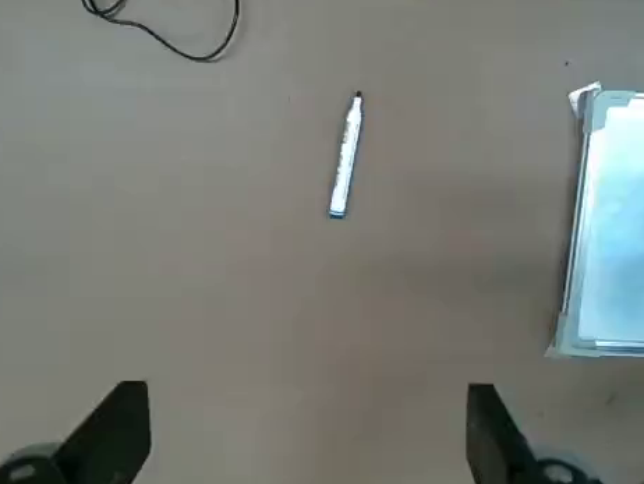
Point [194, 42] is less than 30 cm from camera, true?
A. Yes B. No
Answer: B
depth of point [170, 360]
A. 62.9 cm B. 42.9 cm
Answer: A
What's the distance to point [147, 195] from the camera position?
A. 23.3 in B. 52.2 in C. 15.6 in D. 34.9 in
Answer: A
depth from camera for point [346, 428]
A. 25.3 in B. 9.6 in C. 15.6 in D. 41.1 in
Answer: A
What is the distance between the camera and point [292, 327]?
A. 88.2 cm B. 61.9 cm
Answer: B
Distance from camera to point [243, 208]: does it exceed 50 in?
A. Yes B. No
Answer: B
